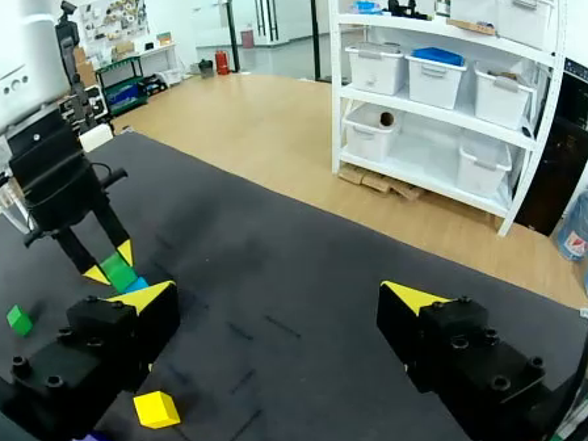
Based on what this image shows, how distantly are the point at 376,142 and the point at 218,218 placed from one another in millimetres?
1227

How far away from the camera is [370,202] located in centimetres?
149.9

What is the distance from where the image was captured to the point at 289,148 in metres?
1.977

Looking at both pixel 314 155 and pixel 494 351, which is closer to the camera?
pixel 494 351

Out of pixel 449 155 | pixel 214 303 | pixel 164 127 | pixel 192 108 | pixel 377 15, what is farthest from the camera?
pixel 192 108

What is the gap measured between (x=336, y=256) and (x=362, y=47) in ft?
4.179

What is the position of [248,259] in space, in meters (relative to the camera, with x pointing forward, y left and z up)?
(0.356, 0.058, -0.051)

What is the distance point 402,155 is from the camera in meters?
1.505

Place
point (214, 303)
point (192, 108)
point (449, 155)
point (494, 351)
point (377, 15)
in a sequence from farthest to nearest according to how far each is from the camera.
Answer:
point (192, 108), point (449, 155), point (377, 15), point (214, 303), point (494, 351)

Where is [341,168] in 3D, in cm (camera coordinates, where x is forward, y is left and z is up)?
(168.3, -29.7, 31.8)

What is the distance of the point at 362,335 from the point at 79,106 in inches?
97.21

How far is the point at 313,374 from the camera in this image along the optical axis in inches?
9.56

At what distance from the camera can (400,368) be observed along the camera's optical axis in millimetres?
237

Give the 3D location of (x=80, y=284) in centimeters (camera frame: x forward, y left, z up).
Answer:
(32.1, 31.8, -10.7)

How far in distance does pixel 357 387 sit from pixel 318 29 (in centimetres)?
341.1

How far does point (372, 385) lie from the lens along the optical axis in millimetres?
228

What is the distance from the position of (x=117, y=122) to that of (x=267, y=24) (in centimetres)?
232.9

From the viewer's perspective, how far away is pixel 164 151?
595 mm

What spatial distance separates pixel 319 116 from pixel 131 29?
2.999 m

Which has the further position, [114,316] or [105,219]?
[105,219]

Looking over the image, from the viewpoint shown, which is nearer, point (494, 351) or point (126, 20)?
point (494, 351)

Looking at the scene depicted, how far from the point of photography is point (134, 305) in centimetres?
7.7

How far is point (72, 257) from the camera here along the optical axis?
22.4 cm
